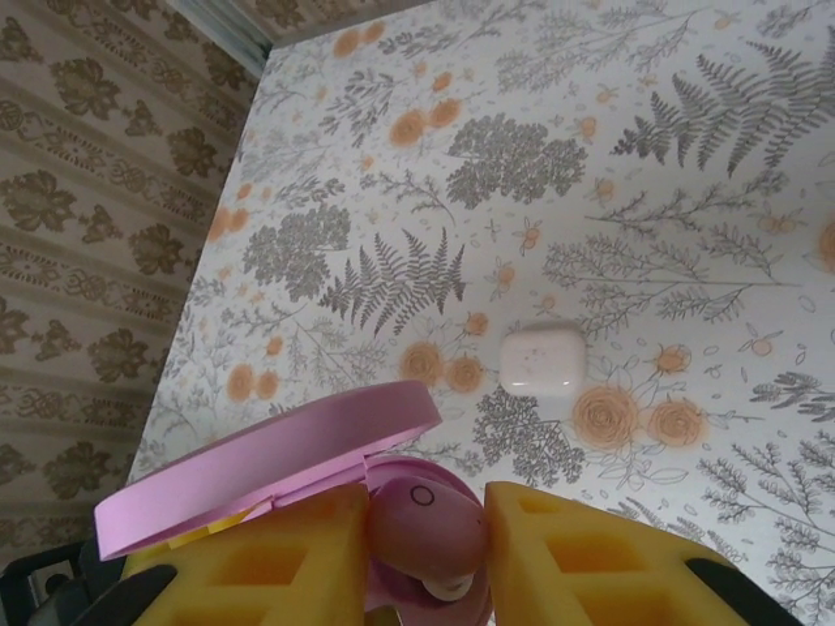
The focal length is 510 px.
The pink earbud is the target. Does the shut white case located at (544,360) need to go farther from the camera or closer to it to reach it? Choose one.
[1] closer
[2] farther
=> [1]
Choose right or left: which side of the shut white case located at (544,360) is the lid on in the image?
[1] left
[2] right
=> [1]
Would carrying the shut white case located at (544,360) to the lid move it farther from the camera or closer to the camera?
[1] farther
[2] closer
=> [2]
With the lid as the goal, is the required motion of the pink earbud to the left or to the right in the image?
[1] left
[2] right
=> [1]
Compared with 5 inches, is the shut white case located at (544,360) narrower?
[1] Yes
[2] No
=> [1]
